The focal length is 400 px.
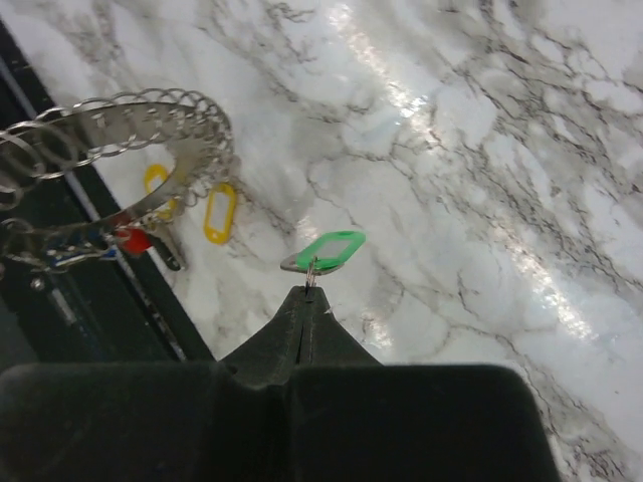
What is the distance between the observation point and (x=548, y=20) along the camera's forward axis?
0.777 feet

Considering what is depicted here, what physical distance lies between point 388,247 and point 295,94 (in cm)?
12.7

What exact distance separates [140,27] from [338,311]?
27.0 cm

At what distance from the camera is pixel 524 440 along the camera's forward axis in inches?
1.18

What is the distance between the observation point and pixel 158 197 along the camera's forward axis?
25.4 cm

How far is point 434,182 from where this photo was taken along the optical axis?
263 millimetres

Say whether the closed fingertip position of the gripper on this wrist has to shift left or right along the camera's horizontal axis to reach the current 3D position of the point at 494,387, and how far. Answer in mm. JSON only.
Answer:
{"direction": "right", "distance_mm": 20}

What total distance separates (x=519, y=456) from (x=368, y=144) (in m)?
0.257

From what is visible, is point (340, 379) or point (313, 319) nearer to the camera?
point (340, 379)

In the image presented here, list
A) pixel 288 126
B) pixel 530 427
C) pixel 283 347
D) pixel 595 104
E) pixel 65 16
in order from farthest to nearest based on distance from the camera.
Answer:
pixel 65 16 > pixel 288 126 > pixel 595 104 > pixel 283 347 > pixel 530 427

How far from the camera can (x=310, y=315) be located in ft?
0.363

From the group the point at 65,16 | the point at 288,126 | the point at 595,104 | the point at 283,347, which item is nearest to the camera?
the point at 283,347

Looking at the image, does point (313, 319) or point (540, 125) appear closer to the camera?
point (313, 319)

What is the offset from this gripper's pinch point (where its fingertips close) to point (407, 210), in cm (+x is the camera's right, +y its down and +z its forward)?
(6.3, -4.2, 12.0)

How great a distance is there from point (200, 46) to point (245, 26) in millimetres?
39

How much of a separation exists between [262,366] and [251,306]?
0.236 metres

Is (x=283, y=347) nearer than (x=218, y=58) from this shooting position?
Yes

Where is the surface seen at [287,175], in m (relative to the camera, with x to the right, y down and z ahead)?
(-0.026, -0.050, 0.289)

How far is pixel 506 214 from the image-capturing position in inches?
9.99

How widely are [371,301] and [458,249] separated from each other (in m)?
0.070

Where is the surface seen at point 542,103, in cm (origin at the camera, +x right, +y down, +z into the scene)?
(13.5, -8.6, 24.2)

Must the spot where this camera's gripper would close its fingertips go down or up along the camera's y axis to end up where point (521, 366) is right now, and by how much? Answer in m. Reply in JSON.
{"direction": "down", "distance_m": 0.062}

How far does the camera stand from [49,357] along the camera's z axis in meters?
0.363

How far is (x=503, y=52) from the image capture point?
0.245 m

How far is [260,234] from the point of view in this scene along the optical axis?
299mm

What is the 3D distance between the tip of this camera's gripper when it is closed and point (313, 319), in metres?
0.043

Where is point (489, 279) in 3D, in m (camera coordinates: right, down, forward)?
(0.110, 0.024, 0.260)
